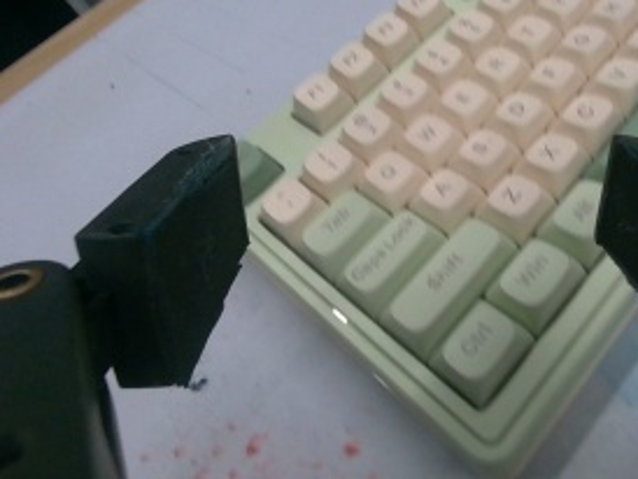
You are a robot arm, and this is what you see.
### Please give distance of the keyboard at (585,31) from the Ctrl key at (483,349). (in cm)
11.8

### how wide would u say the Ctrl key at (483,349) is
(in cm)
1.7

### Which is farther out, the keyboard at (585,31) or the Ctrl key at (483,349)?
keyboard

